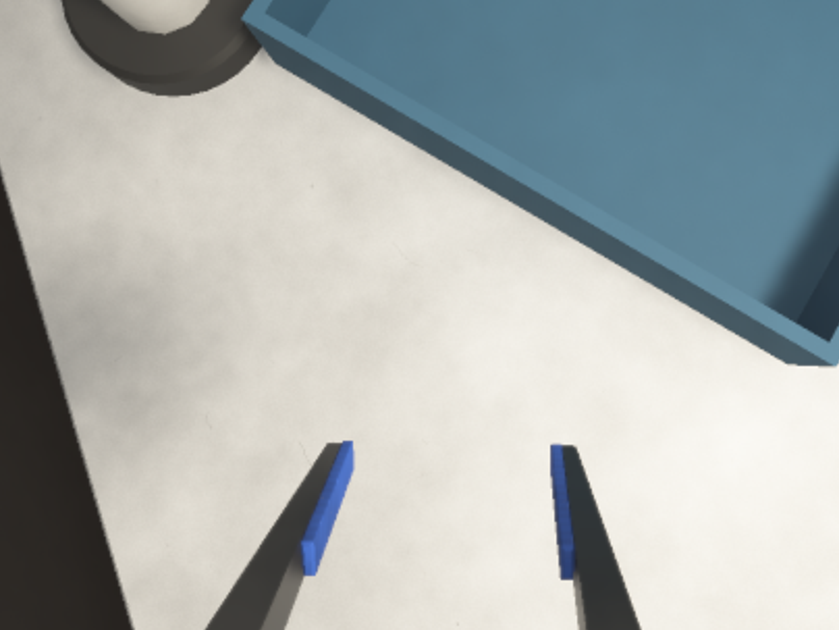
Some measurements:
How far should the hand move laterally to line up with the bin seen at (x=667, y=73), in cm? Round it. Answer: Close to 8 centimetres right.
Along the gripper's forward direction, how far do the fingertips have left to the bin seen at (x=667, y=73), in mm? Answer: It's 244 millimetres.
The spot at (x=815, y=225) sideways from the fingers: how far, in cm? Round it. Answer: For the spot at (x=815, y=225): 14 centimetres right.
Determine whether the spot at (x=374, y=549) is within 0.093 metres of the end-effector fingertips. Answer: No.
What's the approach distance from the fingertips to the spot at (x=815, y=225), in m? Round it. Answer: It's 0.22 metres.
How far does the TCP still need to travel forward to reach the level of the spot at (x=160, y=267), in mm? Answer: The spot at (x=160, y=267) is 210 millimetres ahead.
